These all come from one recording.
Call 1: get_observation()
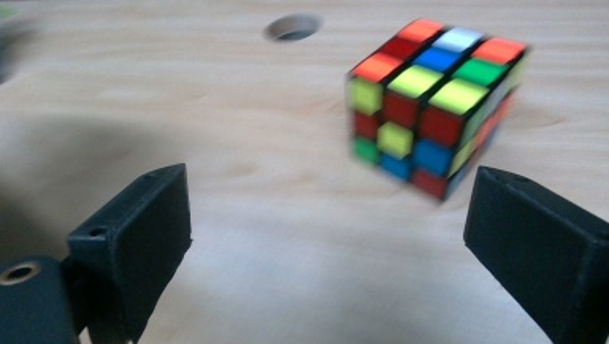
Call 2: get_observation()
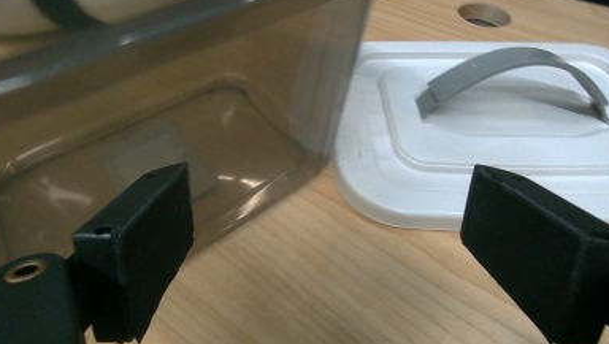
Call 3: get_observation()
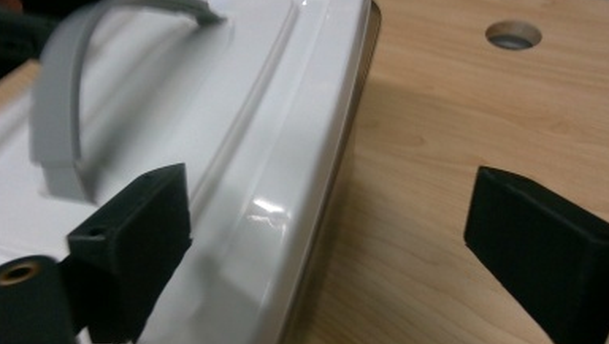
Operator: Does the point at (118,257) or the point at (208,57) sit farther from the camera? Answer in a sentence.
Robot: Out of the point at (118,257) and the point at (208,57), the one further from the camera is the point at (208,57).
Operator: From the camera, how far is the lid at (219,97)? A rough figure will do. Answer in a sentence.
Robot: The lid at (219,97) sits 6 inches from the camera.
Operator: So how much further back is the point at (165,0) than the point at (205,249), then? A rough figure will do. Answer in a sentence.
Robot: The difference in camera distance, the point at (165,0) minus the point at (205,249), is 3 inches.
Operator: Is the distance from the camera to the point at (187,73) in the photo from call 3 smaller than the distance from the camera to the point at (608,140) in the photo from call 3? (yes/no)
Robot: yes
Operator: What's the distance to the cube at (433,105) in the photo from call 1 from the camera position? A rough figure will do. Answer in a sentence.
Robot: The picture puts the cube at (433,105) in the photo from call 1 at a depth of 5 inches.
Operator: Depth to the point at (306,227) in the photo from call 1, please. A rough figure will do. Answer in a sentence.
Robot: The depth of the point at (306,227) in the photo from call 1 is 7 inches.
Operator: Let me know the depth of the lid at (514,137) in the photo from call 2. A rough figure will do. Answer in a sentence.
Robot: The depth at the lid at (514,137) in the photo from call 2 is 9 inches.
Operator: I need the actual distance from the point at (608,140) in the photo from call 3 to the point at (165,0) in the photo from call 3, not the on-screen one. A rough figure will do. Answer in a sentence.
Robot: The distance separating the point at (608,140) in the photo from call 3 and the point at (165,0) in the photo from call 3 is roughly 13 inches.
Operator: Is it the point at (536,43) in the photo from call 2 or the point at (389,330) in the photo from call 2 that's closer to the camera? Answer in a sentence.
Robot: Checking the point at (536,43) in the photo from call 2 against the point at (389,330) in the photo from call 2, the one with less depth is the point at (389,330) in the photo from call 2.
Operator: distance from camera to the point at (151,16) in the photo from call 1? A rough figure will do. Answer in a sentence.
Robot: The point at (151,16) in the photo from call 1 lies at roughly 14 inches from the camera.
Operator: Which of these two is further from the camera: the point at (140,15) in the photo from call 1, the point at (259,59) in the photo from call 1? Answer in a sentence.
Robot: Depth comparison of the point at (140,15) in the photo from call 1 and the point at (259,59) in the photo from call 1: the farther is the point at (140,15) in the photo from call 1.
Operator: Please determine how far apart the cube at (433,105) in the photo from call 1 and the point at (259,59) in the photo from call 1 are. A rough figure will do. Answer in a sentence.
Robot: The cube at (433,105) in the photo from call 1 and the point at (259,59) in the photo from call 1 sit about 7 inches from each other.
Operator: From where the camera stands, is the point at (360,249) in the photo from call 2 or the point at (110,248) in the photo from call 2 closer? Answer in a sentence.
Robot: Between the point at (360,249) in the photo from call 2 and the point at (110,248) in the photo from call 2, the one that comes first in depth is the point at (110,248) in the photo from call 2.
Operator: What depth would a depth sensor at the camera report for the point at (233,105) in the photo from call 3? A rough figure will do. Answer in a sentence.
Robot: The distance between the lens and the point at (233,105) in the photo from call 3 is 6 inches.
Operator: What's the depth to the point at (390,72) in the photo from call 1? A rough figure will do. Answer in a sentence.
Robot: The distance from the camera to the point at (390,72) in the photo from call 1 is 6 inches.
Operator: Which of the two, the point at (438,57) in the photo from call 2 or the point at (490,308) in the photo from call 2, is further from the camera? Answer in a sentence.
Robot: In terms of distance to the camera, between the point at (438,57) in the photo from call 2 and the point at (490,308) in the photo from call 2 the larger belongs to the point at (438,57) in the photo from call 2.
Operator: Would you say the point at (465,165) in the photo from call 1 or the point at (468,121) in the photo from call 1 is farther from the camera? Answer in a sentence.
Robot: Between the point at (465,165) in the photo from call 1 and the point at (468,121) in the photo from call 1, the object deeper in the scene is the point at (465,165) in the photo from call 1.
